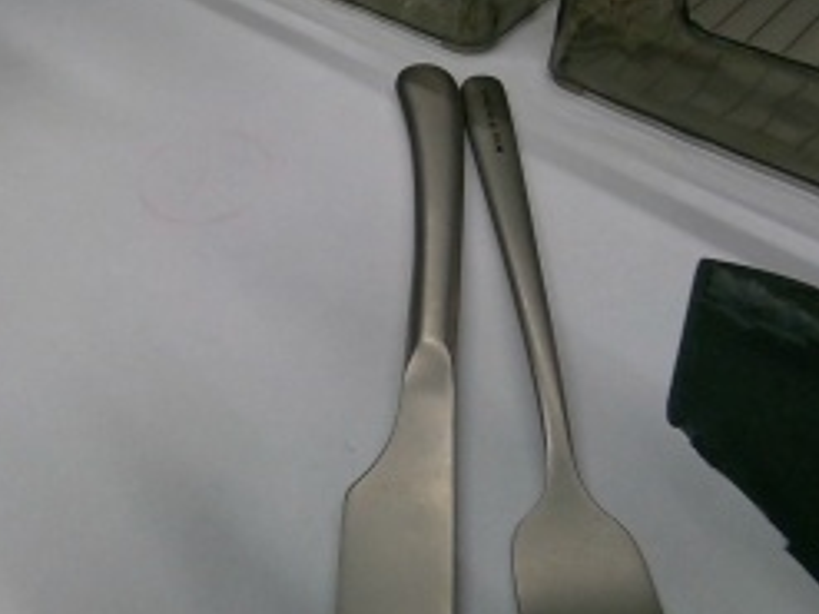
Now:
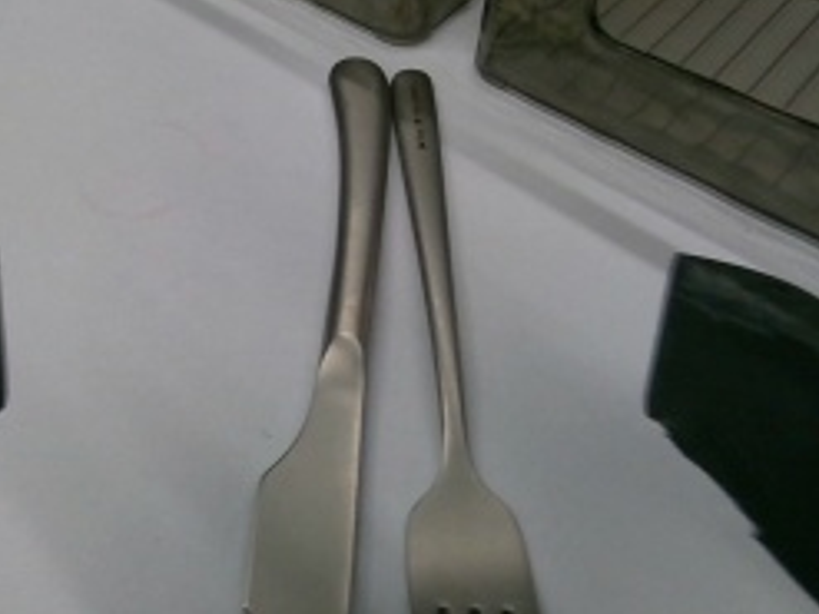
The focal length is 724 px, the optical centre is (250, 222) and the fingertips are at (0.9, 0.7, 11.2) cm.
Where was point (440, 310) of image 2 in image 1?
[532, 315]
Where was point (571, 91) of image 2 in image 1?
[656, 92]
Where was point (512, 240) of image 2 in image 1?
[604, 244]
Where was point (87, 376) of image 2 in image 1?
[148, 386]
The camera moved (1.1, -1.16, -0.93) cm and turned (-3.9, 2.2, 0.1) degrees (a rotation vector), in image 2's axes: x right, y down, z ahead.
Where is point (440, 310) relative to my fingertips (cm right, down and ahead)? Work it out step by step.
Same point in image 1: (532, 315)
Lens distortion: small
With the camera's turn undone = (532, 315) rotated by (3.9, -2.2, -0.1) degrees = (499, 264)
Disparity in x = 499 − 440 = 59 px
Pixels from centre = 499 − 250 = 249 px
Depth = (focal length × move right − pixels from centre × move ahead) / disparity = (724 × 1.1 − 249 × (-0.93)) / 59 = (796.4 − (-231.57)) / 59 = 1027.97 / 59 = 17.4 cm
Right of the camera = (x − centre x) × depth / focal length = (440 − 250) × 17.4 / 724 = 4.6 cm
Down from the camera = (y − centre y) × depth / focal length = (310 − 222) × 17.4 / 724 = 2.1 cm
Offset = (right, down, depth) − fingertips = (4.6, 2.1, 17.4) − (0.9, 0.7, 11.2) = (3.7, 1.4, 6.2) cm
Would closing now pinch that exact spot? no
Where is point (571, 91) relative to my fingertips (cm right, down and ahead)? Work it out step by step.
Same point in image 1: (656, 92)
Lens distortion: small
With the camera's turn undone = (656, 92) rotated by (3.9, -2.2, -0.1) degrees = (625, 43)
Disparity in x = 625 − 571 = 54 px
Pixels from centre = 625 − 250 = 375 px
Depth = (focal length × move right − pixels from centre × move ahead) / disparity = (724 × 1.1 − 375 × (-0.93)) / 54 = (796.4 − (-348.75)) / 54 = 1145.15 / 54 = 21.2 cm
Right of the camera = (x − centre x) × depth / focal length = (571 − 250) × 21.2 / 724 = 9.4 cm
Down from the camera = (y − centre y) × depth / focal length = (91 − 222) × 21.2 / 724 = -3.8 cm
Offset = (right, down, depth) − fingertips = (9.4, -3.8, 21.2) − (0.9, 0.7, 11.2) = (8.5, -4.5, 10.0) cm
Would closing now pinch that exact spot? no
